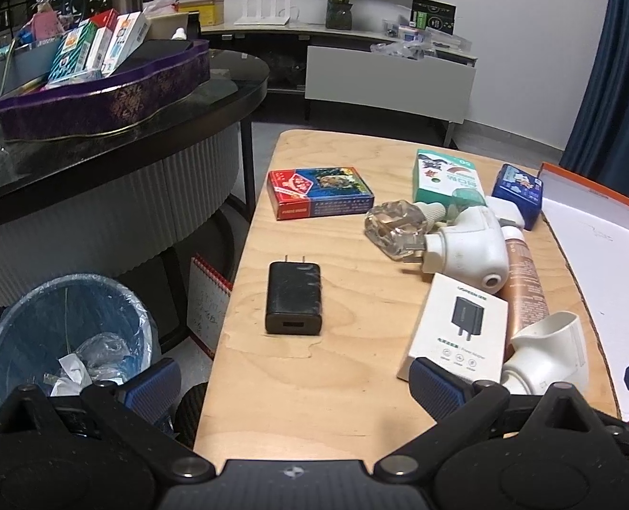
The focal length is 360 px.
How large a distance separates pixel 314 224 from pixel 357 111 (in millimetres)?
1542

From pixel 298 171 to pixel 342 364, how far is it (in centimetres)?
20.5

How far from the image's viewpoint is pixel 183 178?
0.46 metres

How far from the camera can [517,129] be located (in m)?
1.64

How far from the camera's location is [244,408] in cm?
18.2

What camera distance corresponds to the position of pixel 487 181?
0.42 m

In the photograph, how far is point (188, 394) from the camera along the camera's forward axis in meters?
0.51

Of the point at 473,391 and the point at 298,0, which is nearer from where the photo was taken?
the point at 473,391

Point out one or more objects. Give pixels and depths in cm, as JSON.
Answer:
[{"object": "red-and-blue card box", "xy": [319, 193], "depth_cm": 31.7}, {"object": "black charger", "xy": [293, 303], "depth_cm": 21.6}]

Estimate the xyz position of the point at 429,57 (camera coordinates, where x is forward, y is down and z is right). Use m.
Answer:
(1.084, -0.713, 0.417)

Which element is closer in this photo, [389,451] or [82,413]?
[82,413]

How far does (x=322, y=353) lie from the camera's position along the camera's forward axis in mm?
215

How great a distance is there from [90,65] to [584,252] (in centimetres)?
70.5

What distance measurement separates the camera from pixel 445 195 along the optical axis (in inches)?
12.41

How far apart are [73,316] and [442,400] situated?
18.25 inches

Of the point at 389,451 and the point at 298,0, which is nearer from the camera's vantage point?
the point at 389,451

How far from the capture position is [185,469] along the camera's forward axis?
5.6cm

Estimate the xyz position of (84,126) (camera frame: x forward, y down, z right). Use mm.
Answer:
(299, -140, -238)
